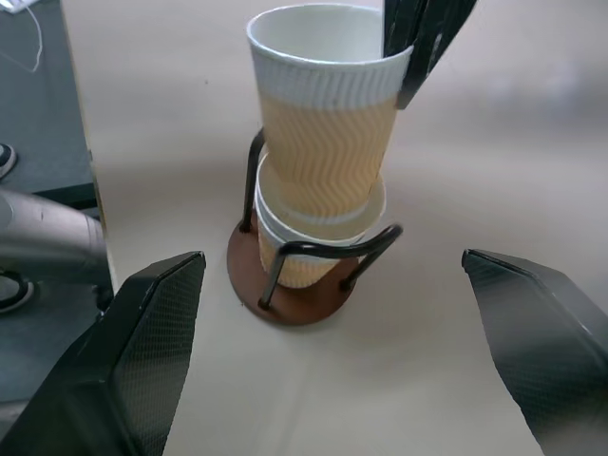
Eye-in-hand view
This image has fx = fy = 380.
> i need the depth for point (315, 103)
From the viewpoint of this photo, point (315, 103) is 5 inches away.
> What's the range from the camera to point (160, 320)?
In camera coordinates, point (160, 320) has a depth of 3 inches.
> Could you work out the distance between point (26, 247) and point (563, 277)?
The distance separating point (26, 247) and point (563, 277) is roughly 20 inches.
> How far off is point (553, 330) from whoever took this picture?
Looking through the camera, point (553, 330) is about 3 inches away.
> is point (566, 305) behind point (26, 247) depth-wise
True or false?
false
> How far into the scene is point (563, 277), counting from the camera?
Point (563, 277) sits 3 inches from the camera.
